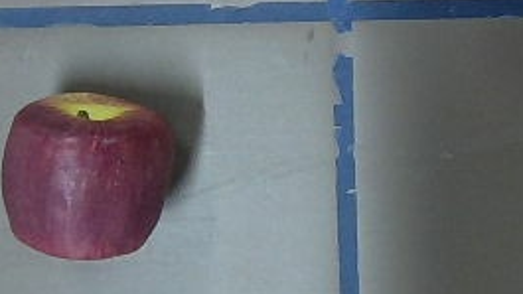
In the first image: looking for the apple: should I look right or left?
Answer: left
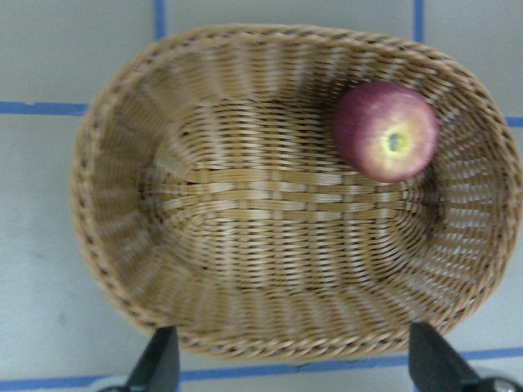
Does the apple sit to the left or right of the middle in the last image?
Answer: right
